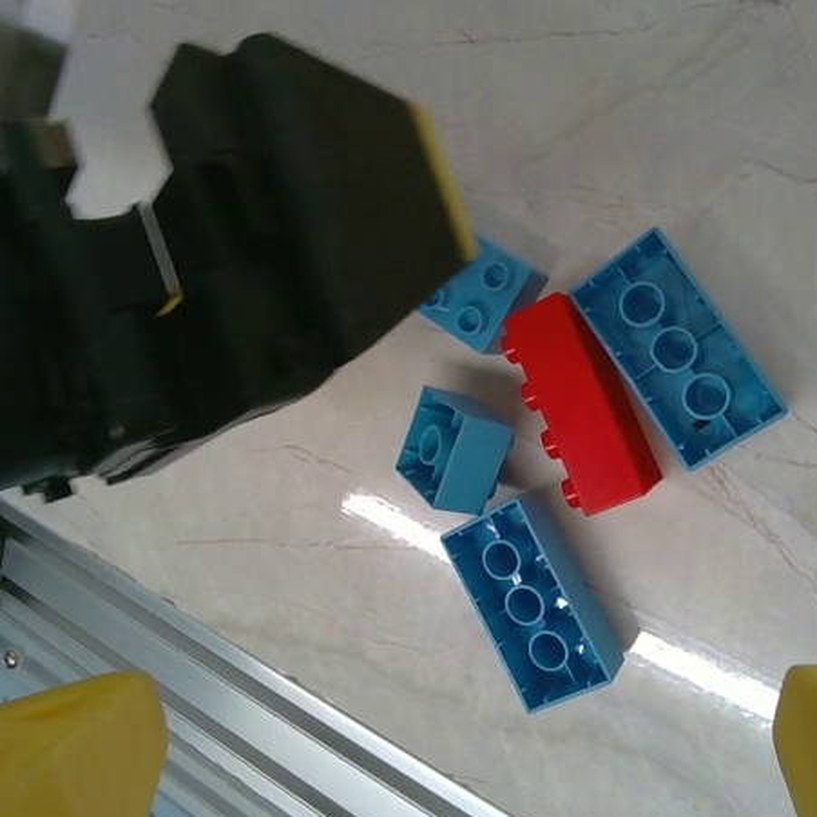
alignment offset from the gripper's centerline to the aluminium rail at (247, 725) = Left by 93 mm, then down by 176 mm.
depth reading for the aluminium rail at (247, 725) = 308 mm.
